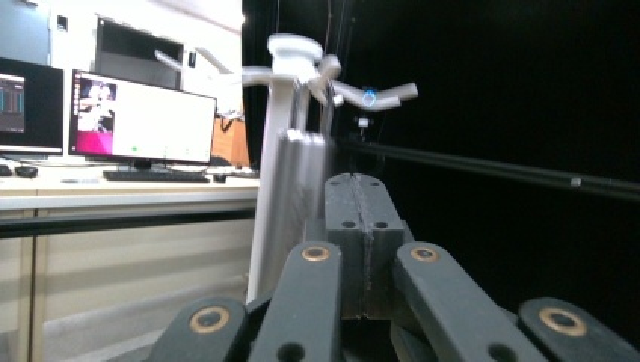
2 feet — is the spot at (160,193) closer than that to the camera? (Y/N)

N

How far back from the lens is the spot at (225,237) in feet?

Approximately 5.4 feet.

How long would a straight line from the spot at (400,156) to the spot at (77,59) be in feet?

Best guess: 12.1 feet.

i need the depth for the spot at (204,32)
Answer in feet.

Approximately 13.6 feet.

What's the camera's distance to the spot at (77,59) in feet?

I'd say 10.9 feet.

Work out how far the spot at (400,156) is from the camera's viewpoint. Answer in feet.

3.9 feet.

